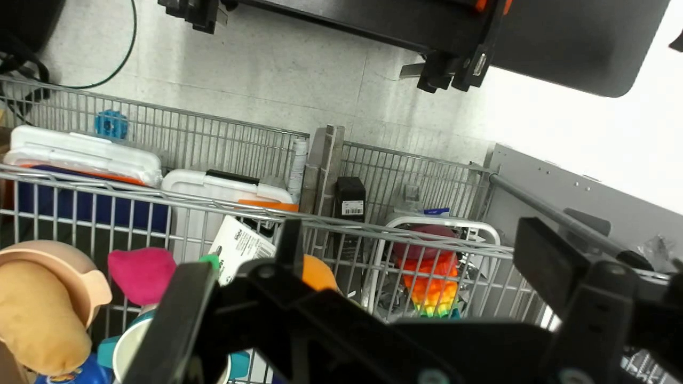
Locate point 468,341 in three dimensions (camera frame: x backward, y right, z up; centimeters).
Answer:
(-8.8, 2.9, -3.4)

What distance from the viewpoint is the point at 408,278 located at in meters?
0.908

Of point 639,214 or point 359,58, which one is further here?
point 359,58

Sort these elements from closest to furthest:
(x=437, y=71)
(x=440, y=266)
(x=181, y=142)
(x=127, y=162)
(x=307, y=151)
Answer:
(x=437, y=71), (x=127, y=162), (x=440, y=266), (x=307, y=151), (x=181, y=142)

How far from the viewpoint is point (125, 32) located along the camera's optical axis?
1038 millimetres

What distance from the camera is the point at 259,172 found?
3.707 ft

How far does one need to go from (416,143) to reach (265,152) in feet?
1.455

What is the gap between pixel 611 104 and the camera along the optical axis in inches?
44.22

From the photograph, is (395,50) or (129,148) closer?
(129,148)

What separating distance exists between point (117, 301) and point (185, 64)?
79.5 centimetres

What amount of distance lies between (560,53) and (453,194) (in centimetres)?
82.6

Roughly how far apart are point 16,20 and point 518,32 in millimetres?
1053

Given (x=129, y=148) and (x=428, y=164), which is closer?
(x=129, y=148)

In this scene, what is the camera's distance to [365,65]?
1.088 meters

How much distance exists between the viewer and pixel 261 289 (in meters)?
0.105

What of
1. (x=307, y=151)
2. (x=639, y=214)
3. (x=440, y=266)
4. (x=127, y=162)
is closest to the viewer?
(x=639, y=214)

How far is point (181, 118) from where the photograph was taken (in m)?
1.080

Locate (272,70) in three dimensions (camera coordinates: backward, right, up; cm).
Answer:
(-108.9, -18.8, 33.7)

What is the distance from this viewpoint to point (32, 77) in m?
1.018

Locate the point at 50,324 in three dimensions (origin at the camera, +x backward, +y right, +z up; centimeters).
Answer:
(-38.3, -28.4, -13.0)

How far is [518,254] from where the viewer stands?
0.522ft

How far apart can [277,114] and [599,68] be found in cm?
86.9

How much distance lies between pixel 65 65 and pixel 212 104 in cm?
38.9
